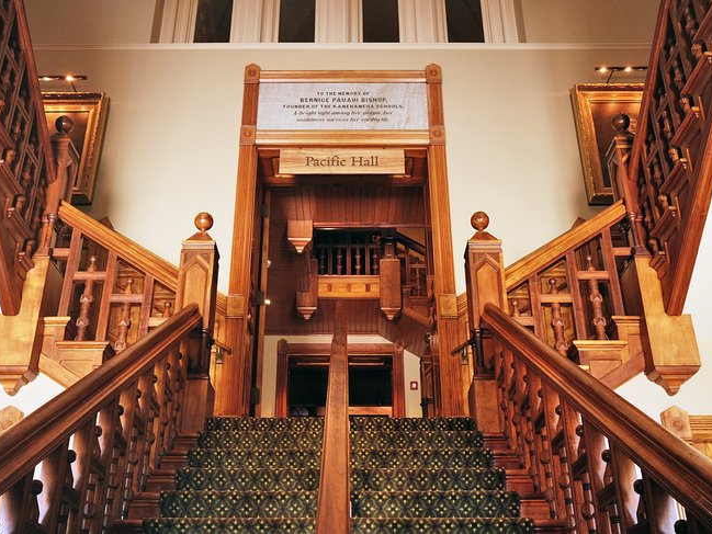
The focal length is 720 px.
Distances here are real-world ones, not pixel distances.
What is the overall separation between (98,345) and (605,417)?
318 centimetres

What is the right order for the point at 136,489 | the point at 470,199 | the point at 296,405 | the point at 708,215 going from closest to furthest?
the point at 136,489 → the point at 708,215 → the point at 470,199 → the point at 296,405

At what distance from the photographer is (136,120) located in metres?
6.55

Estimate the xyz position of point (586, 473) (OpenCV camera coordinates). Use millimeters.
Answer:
(885, 793, 2782)

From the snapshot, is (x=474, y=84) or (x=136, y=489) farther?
(x=474, y=84)

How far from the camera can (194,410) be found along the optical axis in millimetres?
4006

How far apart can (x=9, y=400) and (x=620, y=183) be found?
4460 millimetres

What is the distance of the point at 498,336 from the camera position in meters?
3.92

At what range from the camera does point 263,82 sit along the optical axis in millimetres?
6624

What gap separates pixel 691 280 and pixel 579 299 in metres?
0.68

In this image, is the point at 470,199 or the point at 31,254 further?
the point at 470,199

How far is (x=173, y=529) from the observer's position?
8.89ft

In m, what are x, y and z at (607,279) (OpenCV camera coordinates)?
(1.69, 0.08, 4.86)

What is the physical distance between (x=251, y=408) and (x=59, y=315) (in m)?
1.82

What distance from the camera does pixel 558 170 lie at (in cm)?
634

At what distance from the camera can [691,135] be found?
4.15m

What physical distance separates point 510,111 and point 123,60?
366 cm

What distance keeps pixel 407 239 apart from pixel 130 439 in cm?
809

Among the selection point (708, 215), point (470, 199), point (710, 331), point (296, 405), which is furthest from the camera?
point (296, 405)

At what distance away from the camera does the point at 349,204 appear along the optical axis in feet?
25.1

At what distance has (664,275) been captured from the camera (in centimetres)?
462

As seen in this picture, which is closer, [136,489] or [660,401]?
[136,489]

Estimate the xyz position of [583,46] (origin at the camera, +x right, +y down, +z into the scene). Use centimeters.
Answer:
(216, -210, 689)
